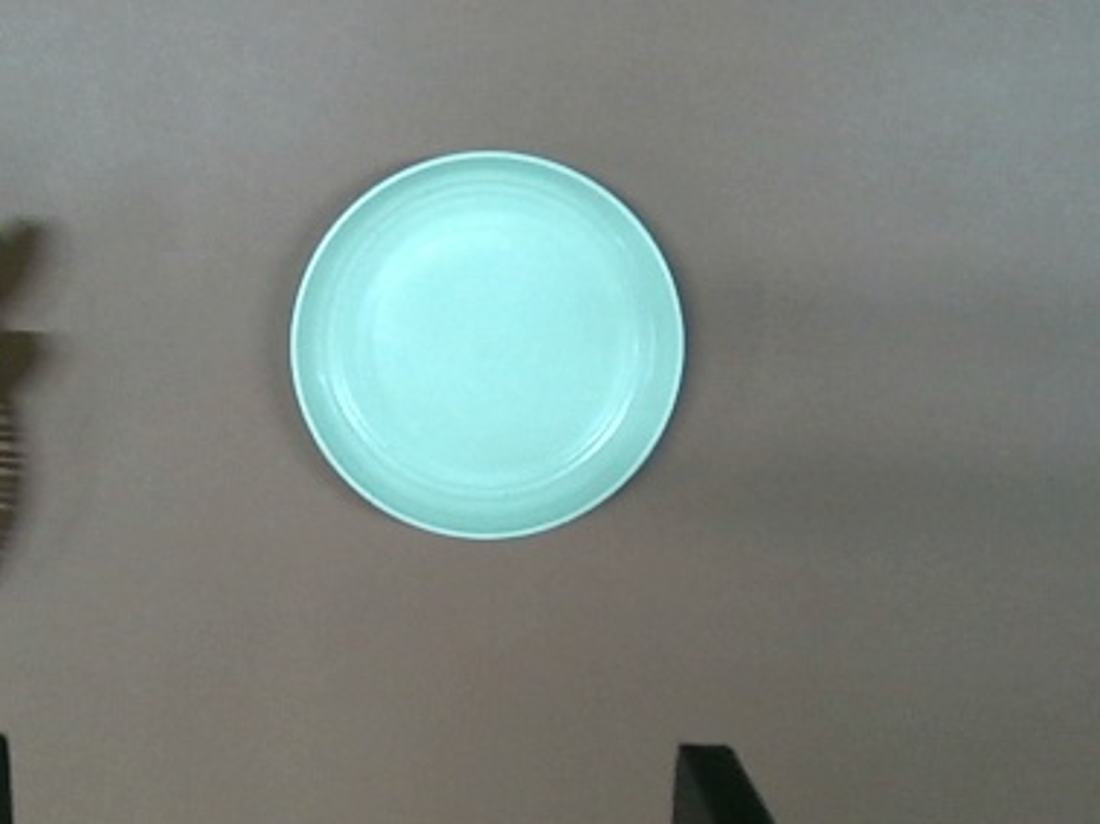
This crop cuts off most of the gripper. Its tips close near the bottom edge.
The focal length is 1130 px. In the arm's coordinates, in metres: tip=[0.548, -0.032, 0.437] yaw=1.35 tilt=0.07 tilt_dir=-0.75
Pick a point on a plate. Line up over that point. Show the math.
Plate: pixel (483, 346)
Going straight down, the gripper lands at: (426, 377)
Gap right in the image ≈ 0.030 m
Gap up in the image ≈ 0.017 m
Image right, in the arm's axes = (cos(yaw), sin(yaw)) = (cos(1.35), sin(1.35)) = (0.219, 0.976)
Image up, in the arm's axes = (-sin(yaw), cos(yaw)) = (-0.976, 0.219)
Move = gap right × image right + gap up × image up = 0.030 × (0.219, 0.976) + 0.017 × (-0.976, 0.219) = (-0.010, 0.033) m
New position = tip + move = (0.548, -0.032) + (-0.010, 0.033) = (0.538, 0.001) m
Distance to move = √((-0.010)² + 0.033²) = 0.034 m
Lined up to begin with (within 0.02 m)? 0.034 ≥ 0.02, so no
